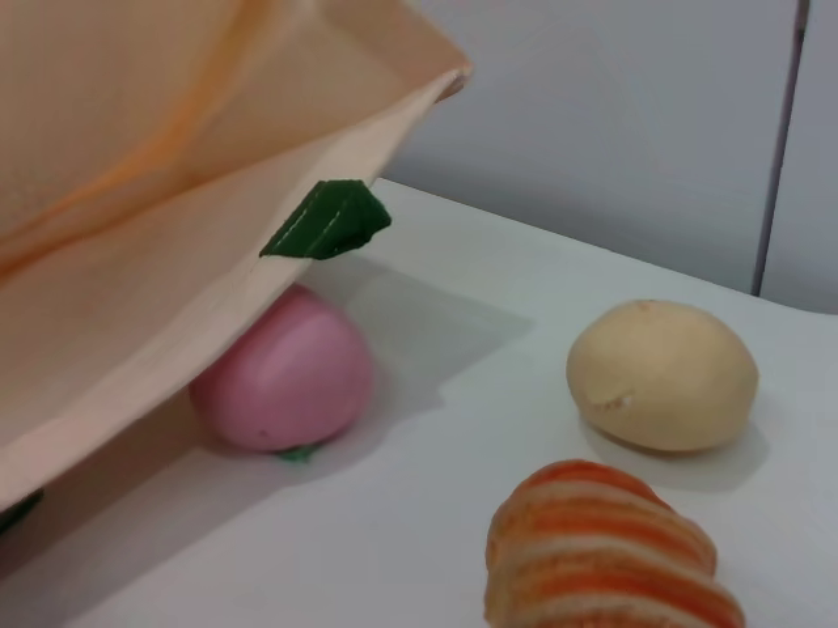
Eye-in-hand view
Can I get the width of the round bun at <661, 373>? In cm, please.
around 6.2 cm
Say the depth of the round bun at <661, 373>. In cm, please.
around 26.2 cm
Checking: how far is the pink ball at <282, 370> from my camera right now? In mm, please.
around 267 mm
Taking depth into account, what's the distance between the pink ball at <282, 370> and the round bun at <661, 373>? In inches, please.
around 5.0 in
